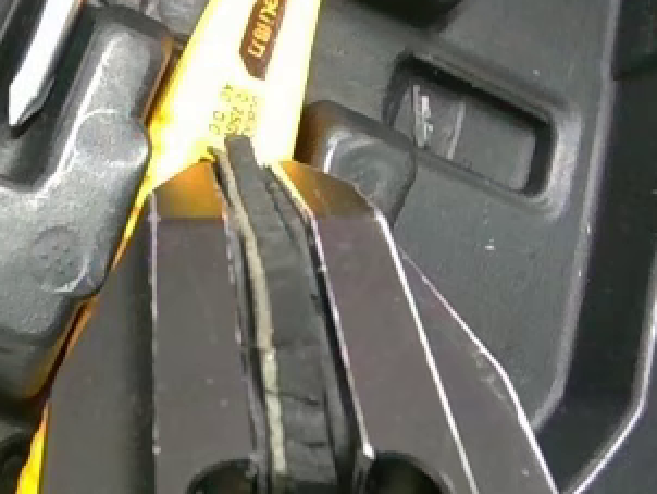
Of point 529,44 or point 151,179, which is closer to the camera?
point 151,179

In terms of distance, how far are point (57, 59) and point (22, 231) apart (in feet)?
0.073

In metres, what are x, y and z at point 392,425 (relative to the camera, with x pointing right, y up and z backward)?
(0.004, -0.012, -0.059)

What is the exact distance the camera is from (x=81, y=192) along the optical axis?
0.091 metres

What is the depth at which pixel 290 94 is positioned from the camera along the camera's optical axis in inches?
4.21

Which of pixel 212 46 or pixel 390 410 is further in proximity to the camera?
pixel 212 46

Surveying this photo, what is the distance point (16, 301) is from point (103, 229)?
0.012m

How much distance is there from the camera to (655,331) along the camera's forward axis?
128 millimetres

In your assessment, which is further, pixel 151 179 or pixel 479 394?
pixel 151 179

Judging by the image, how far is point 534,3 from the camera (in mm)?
138

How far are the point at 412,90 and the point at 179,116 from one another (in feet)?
0.137

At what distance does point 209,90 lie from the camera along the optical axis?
0.337 ft

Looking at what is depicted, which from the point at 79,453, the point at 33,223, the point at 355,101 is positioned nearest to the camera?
the point at 79,453

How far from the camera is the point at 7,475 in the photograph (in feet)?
0.302

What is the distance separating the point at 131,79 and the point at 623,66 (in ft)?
0.275

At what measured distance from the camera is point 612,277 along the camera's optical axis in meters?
0.132

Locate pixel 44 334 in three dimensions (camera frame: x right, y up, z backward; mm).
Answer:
(-30, -9, -88)

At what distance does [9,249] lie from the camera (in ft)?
0.284

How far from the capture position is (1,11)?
9.0 cm

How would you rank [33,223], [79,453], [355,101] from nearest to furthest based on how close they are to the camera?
[79,453]
[33,223]
[355,101]

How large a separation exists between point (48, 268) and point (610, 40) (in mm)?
101

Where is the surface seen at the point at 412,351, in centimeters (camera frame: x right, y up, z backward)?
(0.6, -0.8, -6.4)
